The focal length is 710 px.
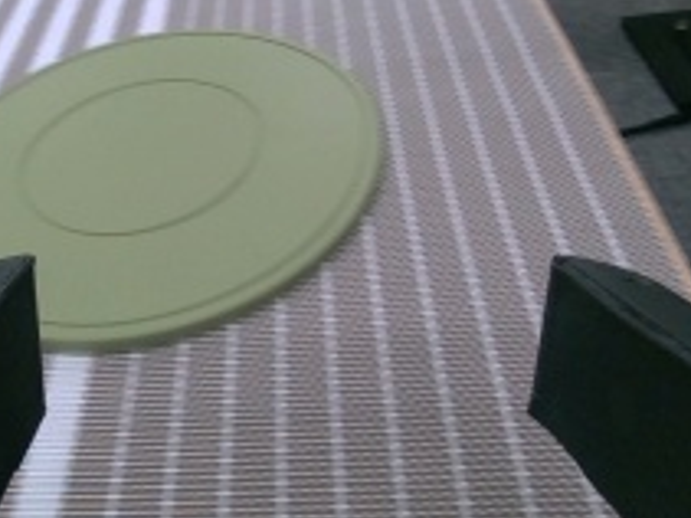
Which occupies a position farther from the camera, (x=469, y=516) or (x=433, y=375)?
(x=433, y=375)

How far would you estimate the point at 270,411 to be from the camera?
172 millimetres

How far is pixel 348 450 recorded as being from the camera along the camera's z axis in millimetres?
165

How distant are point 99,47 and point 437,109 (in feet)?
0.474

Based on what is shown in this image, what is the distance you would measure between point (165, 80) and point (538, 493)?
0.640 feet

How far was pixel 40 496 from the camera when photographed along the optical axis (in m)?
0.157

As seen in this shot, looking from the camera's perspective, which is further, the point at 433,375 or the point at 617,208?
the point at 617,208

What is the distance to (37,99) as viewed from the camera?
26.4 cm

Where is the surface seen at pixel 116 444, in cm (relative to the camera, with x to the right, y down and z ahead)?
(-5.5, 4.5, 16.6)

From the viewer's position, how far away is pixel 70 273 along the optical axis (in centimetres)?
19.9

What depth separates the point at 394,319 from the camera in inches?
7.49

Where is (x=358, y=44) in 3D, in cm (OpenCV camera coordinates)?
(0.4, -8.5, 28.5)

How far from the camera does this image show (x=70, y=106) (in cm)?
25.9

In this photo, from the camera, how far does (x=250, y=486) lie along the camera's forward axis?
0.158m

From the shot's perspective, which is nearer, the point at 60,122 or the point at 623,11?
the point at 60,122

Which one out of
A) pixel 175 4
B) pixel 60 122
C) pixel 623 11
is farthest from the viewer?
pixel 623 11

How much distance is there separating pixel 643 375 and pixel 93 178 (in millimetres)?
190

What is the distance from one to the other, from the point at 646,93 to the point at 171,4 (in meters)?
1.254

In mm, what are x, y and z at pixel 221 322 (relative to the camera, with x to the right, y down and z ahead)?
(-34, 17, 189)

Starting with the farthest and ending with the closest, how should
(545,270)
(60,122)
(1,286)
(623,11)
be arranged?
(623,11), (60,122), (545,270), (1,286)

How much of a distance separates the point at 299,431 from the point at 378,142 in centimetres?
10.3

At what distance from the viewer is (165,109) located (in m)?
0.254

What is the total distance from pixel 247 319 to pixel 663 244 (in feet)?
0.371
